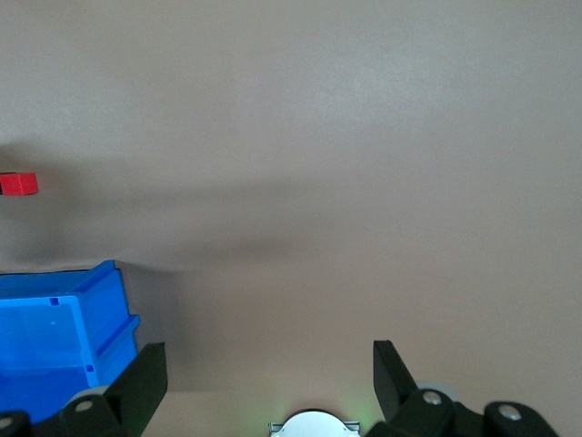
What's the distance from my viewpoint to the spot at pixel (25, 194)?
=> From where the picture was taken, the spot at pixel (25, 194) is about 59.9 cm away.
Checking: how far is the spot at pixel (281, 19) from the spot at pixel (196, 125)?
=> The distance from the spot at pixel (281, 19) to the spot at pixel (196, 125) is 21.1 cm.
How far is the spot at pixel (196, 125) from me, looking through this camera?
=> The camera sees the spot at pixel (196, 125) at a depth of 58.2 cm.
